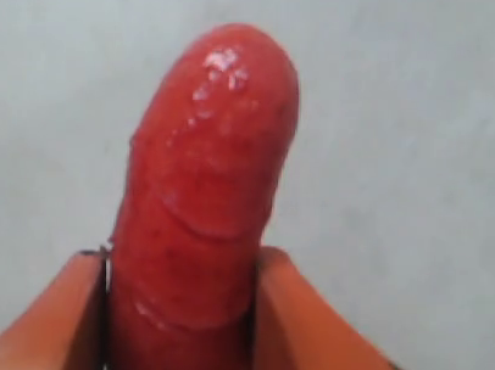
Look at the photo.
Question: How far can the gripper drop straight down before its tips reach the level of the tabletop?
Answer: 9.3 cm.

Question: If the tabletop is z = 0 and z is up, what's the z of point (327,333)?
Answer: 12.7 cm.

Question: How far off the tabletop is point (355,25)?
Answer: 0.0 cm.

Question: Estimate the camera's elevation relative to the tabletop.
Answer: 21.2 cm.

